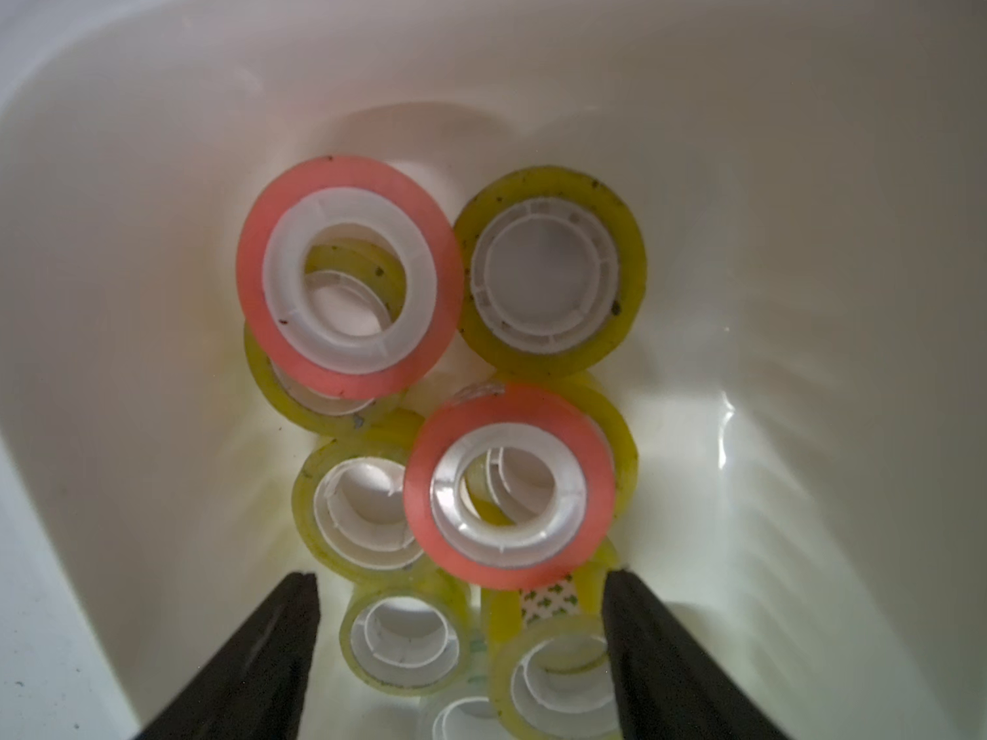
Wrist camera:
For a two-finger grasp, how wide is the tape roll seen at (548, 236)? 4.5 cm.
